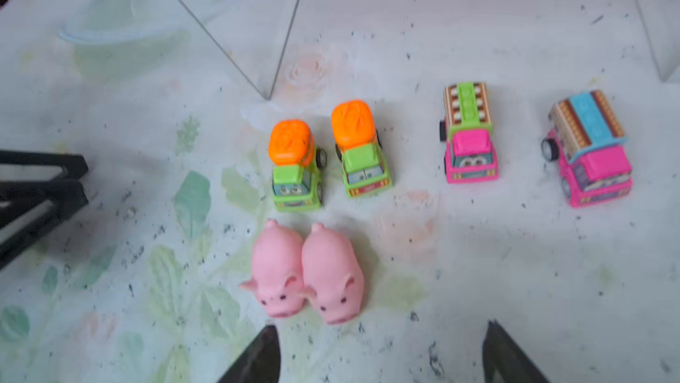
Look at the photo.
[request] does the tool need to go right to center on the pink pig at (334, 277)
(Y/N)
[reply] N
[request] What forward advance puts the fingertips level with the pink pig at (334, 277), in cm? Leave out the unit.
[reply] 6
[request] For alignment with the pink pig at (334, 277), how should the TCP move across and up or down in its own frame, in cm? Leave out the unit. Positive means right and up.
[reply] -2, -4
